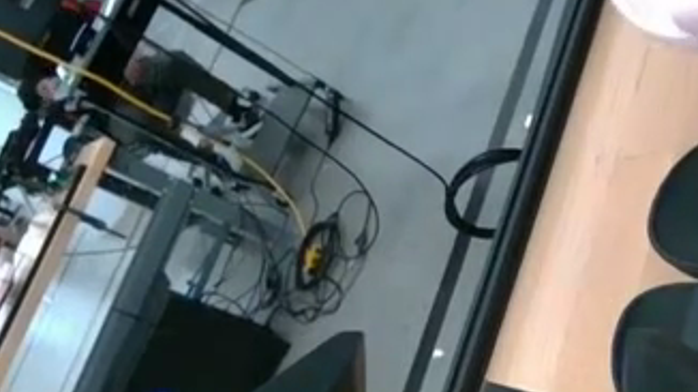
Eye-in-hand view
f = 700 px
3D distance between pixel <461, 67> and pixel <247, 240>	118.5 centimetres.
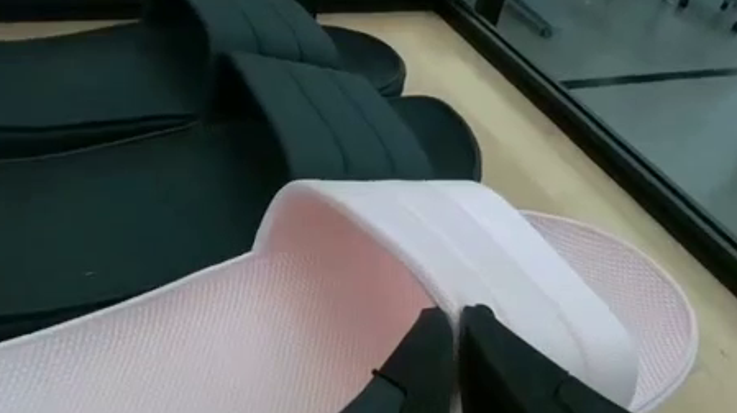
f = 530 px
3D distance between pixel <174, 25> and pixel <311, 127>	14.0 centimetres.
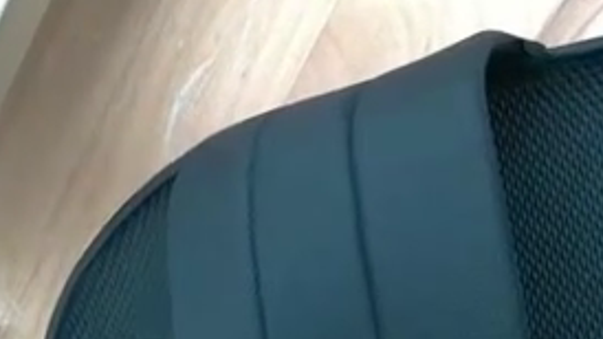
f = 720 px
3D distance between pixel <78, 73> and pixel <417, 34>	9.4 centimetres.
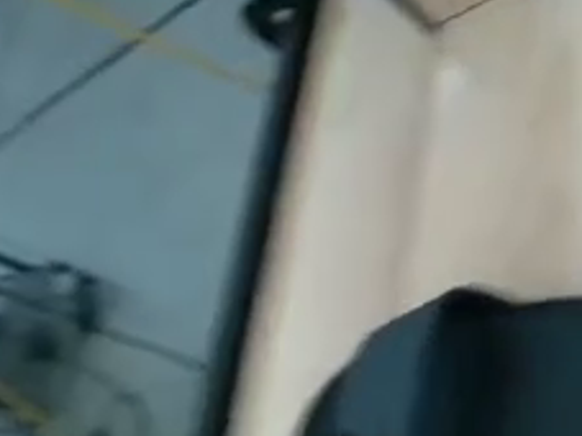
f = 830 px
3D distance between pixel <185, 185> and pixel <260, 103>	37.5 centimetres.
